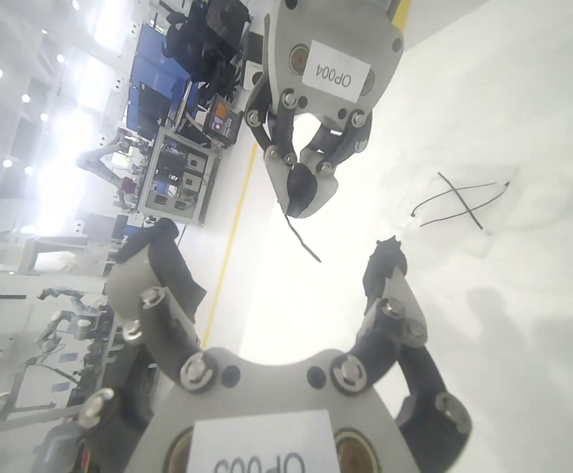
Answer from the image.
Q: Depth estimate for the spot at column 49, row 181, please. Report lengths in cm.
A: Approximately 403.4 centimetres.
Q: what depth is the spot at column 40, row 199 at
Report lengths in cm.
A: 402.0 centimetres.
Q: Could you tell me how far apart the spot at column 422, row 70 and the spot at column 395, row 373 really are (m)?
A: Straight line: 0.474 metres.
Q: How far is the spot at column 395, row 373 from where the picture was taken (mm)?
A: That's 275 millimetres.
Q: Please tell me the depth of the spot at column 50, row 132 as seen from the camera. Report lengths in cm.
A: 389.0 centimetres.
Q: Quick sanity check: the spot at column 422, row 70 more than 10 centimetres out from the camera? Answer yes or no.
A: Yes.
